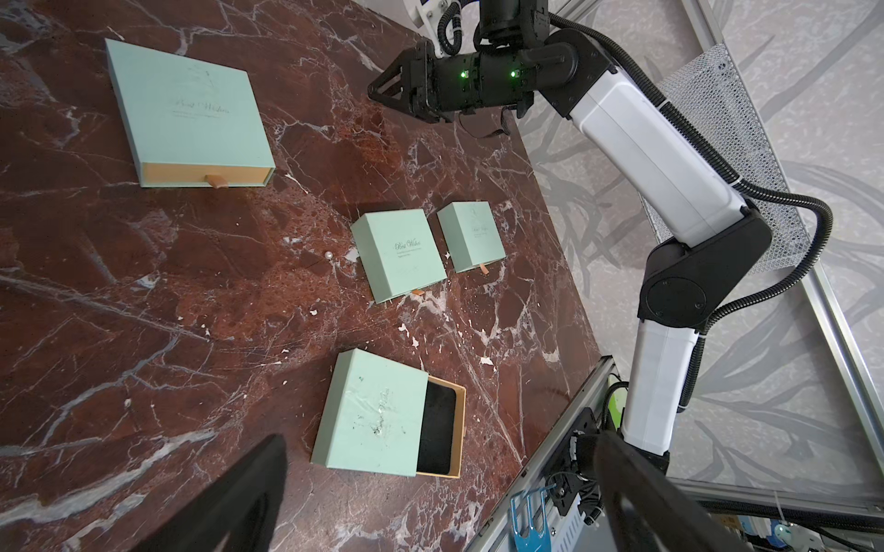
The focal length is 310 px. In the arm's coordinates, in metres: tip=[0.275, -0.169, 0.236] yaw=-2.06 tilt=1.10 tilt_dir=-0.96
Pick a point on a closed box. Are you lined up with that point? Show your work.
Closed box: at (397, 255)
Where the gripper would land if it went straight down: (252, 441)
Gap right in the image ≈ 0.098 m
Gap up in the image ≈ 0.176 m
Image right, in the arm's axes = (cos(yaw), sin(yaw)) = (cos(-2.06), sin(-2.06)) = (-0.470, -0.883)
Image up, in the arm's axes = (-sin(yaw), cos(yaw)) = (0.883, -0.470)
Move = gap right × image right + gap up × image up = 0.098 × (-0.470, -0.883) + 0.176 × (0.883, -0.470) = (0.109, -0.169) m
Target = tip + move = (0.275, -0.169) + (0.109, -0.169) = (0.384, -0.338) m
Distance to move = √(0.109² + (-0.169)²) = 0.201 m
Lined up (within 0.02 m)? 0.201 ≥ 0.02, so no
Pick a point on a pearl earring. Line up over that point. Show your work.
Pearl earring: at (329, 256)
Where the gripper would land if it went straight down: (252, 441)
Gap right in the image ≈ 0.035 m
Gap up in the image ≈ 0.166 m
Image right, in the arm's axes = (cos(yaw), sin(yaw)) = (cos(-2.06), sin(-2.06)) = (-0.470, -0.883)
Image up, in the arm's axes = (-sin(yaw), cos(yaw)) = (0.883, -0.470)
Move = gap right × image right + gap up × image up = 0.035 × (-0.470, -0.883) + 0.166 × (0.883, -0.470) = (0.130, -0.109) m
Target = tip + move = (0.275, -0.169) + (0.130, -0.109) = (0.405, -0.278) m
Distance to move = √(0.130² + (-0.109)²) = 0.170 m
Lined up before moving (within 0.02 m)? 0.170 ≥ 0.02, so no
